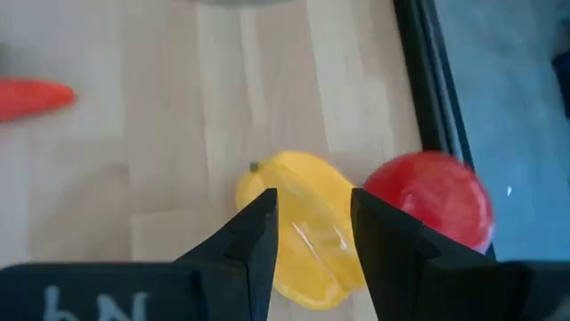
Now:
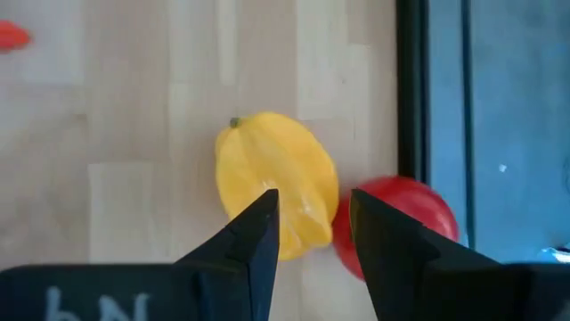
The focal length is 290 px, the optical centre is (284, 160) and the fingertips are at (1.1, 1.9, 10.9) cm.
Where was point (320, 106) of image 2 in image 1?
[347, 137]
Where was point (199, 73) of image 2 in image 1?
[231, 117]
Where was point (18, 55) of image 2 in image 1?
[66, 115]
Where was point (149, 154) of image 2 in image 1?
[189, 202]
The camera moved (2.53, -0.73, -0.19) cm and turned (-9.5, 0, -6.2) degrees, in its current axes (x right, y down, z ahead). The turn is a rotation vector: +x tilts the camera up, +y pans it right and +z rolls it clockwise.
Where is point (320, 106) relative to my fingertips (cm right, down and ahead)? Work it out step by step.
Match in image 1: (347, 137)
Lens distortion: small
Without the rotation = (347, 137) rotated by (9.5, 0, 6.2) degrees = (353, 95)
Parallax in x = 353 - 320 = 33 px
Pixels from centre = 353 - 284 = 69 px
Depth = (focal length * move right - pixels from centre * move ahead) / parallax = (290 * 2.53 - 69 * (-0.19)) / 33 = (733.7 - (-13.11)) / 33 = 746.81 / 33 = 22.6 cm
Right of the camera = (x - centre x) * depth / focal length = (320 - 284) * 22.6 / 290 = 2.8 cm
Down from the camera = (y - centre y) * depth / focal length = (106 - 160) * 22.6 / 290 = -4.2 cm
From the fingertips = (right, down, depth) - fingertips = (2.8, -4.2, 22.6) - (1.1, 1.9, 10.9) = (1.7, -6.1, 11.7) cm
Would the fingertips close on that exact spot? no
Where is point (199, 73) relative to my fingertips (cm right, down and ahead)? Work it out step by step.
Match in image 1: (231, 117)
Lens distortion: small
Without the rotation = (231, 117) rotated by (9.5, 0, 6.2) degrees = (237, 60)
Parallax in x = 237 - 199 = 38 px
Pixels from centre = 237 - 284 = -47 px
Depth = (focal length * move right - pixels from centre * move ahead) / parallax = (290 * 2.53 - (-47) * (-0.19)) / 38 = (733.7 - 8.93) / 38 = 724.77 / 38 = 19.1 cm
Right of the camera = (x - centre x) * depth / focal length = (199 - 284) * 19.1 / 290 = -5.6 cm
Down from the camera = (y - centre y) * depth / focal length = (73 - 160) * 19.1 / 290 = -5.7 cm
From the fingertips = (right, down, depth) - fingertips = (-5.6, -5.7, 19.1) - (1.1, 1.9, 10.9) = (-6.7, -7.6, 8.2) cm
Would the fingertips close on that exact spot? no
